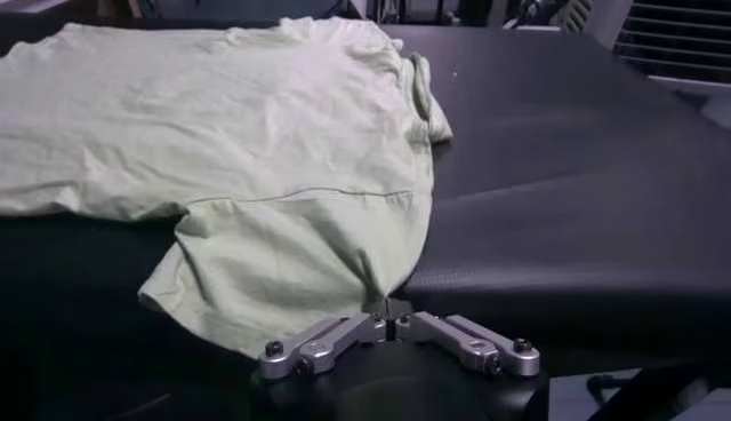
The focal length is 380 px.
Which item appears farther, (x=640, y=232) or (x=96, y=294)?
(x=640, y=232)

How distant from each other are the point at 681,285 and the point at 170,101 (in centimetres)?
48.6

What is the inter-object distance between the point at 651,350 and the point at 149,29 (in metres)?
0.781

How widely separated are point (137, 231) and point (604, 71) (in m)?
0.608

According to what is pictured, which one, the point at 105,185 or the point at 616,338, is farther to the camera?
the point at 105,185

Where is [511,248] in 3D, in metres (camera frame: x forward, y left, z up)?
(0.268, -0.102, -0.023)

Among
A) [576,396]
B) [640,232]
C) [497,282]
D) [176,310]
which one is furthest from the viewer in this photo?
[576,396]

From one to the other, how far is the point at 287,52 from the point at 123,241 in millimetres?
367

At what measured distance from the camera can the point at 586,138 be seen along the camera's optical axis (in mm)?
388

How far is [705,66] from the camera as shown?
1.040 metres

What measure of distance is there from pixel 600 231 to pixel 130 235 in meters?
0.349

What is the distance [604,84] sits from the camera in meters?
0.496

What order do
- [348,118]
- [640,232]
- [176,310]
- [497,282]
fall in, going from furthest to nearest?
1. [348,118]
2. [640,232]
3. [497,282]
4. [176,310]

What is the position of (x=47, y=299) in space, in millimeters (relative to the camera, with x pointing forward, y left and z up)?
(237, 204, -53)

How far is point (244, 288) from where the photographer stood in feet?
0.759

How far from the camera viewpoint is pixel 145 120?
14.74 inches

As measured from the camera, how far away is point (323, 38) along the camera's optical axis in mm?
573

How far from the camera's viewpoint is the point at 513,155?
1.192 ft

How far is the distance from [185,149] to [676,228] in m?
0.408

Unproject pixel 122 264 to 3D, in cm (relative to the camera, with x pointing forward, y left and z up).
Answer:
(25.0, 16.4, -3.2)

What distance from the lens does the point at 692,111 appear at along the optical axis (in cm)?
43.9

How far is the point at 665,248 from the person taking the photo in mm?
273

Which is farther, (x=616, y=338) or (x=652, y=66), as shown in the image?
(x=652, y=66)
